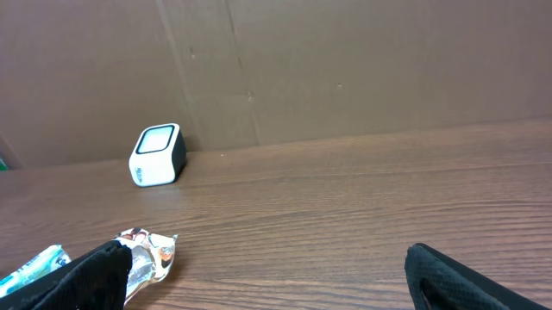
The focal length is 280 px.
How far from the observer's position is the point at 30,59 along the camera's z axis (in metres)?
0.671

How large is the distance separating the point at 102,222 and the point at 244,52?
40.9cm

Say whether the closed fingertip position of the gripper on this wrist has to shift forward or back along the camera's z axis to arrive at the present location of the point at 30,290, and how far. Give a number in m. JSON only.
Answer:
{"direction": "back", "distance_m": 0.033}

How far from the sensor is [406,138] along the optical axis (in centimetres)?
55.2

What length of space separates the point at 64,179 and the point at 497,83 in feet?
3.167

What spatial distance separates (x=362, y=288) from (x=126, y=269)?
249 millimetres

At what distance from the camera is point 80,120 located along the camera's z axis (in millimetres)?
723

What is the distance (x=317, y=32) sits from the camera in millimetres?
525

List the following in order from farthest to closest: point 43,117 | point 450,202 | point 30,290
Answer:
point 43,117, point 450,202, point 30,290

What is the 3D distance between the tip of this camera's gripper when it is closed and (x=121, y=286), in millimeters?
51

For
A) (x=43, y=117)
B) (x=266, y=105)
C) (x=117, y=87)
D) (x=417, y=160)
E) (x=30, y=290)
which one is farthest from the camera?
(x=43, y=117)

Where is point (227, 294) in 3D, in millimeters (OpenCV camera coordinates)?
(-50, 153, 300)

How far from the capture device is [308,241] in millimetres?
350

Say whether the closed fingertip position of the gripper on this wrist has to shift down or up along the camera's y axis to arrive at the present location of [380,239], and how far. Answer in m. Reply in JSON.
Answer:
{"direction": "down", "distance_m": 0.067}

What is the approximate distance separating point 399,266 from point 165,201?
15.33 inches

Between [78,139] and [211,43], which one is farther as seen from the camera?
[78,139]

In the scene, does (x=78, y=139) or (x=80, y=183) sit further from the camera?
(x=78, y=139)

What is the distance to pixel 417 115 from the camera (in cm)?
56.4

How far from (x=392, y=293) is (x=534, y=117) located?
1.658ft

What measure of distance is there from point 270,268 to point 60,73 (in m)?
0.699

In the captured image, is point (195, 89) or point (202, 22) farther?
point (195, 89)

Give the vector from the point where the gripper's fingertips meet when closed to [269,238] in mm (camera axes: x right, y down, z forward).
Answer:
(-5, 77, 271)

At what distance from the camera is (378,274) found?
289 millimetres

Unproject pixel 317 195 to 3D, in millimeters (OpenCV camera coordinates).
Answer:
(68, 65, 431)

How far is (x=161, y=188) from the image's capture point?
0.548m

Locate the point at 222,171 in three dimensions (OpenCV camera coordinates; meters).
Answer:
(-0.104, 0.036, 0.567)

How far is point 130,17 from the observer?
1.889ft
